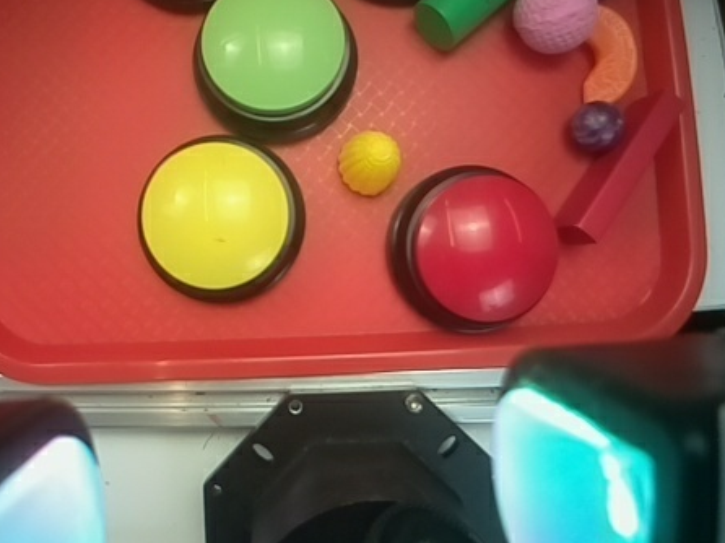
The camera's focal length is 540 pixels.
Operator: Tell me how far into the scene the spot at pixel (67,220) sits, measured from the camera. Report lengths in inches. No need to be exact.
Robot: Approximately 11 inches.
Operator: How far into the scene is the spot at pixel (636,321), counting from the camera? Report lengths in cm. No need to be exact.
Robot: Approximately 31 centimetres.
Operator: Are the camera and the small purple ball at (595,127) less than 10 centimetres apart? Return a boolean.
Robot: False
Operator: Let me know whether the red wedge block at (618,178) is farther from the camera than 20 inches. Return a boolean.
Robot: False
